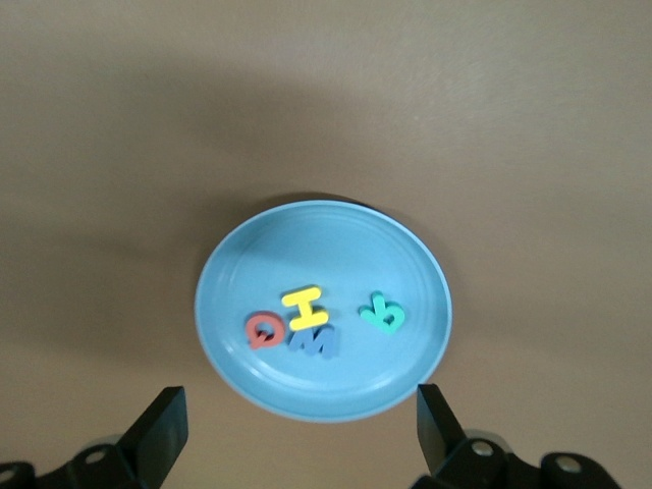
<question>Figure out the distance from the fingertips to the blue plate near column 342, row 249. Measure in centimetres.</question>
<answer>15.5 cm</answer>
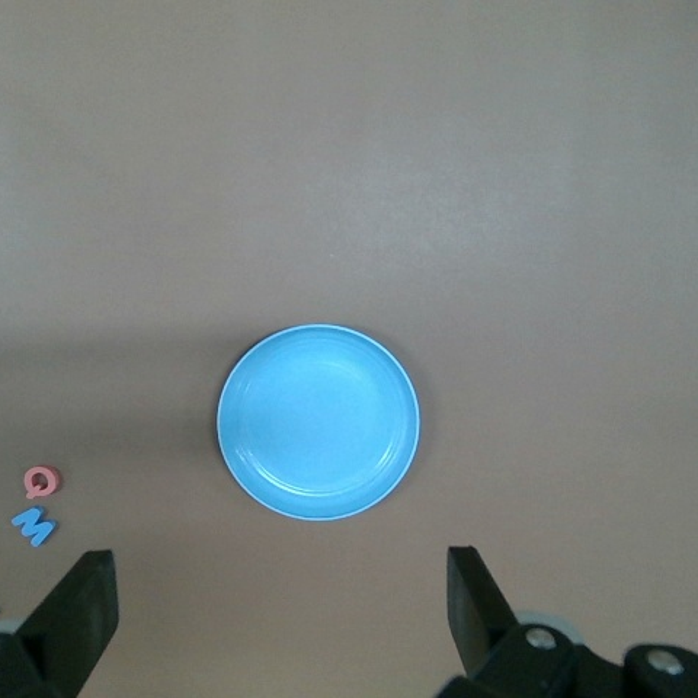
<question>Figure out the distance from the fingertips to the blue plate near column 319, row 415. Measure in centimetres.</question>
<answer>40.6 cm</answer>
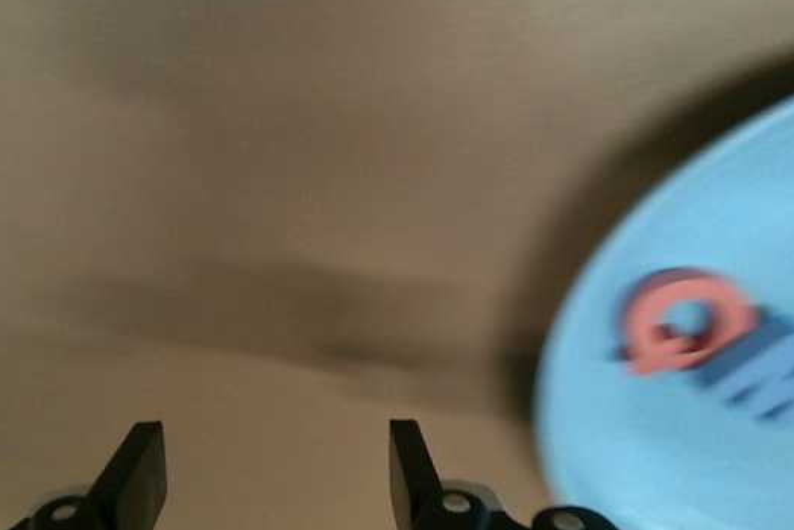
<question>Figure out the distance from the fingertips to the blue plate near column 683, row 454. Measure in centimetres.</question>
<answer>14.0 cm</answer>
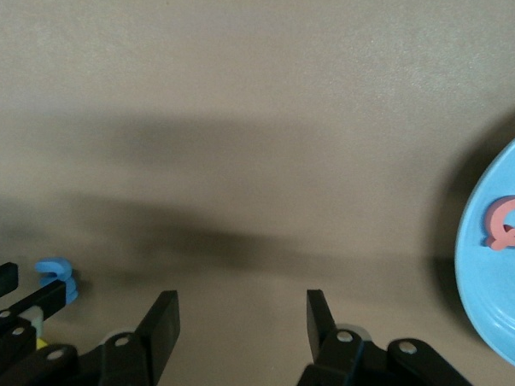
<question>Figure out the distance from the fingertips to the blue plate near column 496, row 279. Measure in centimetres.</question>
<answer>17.5 cm</answer>
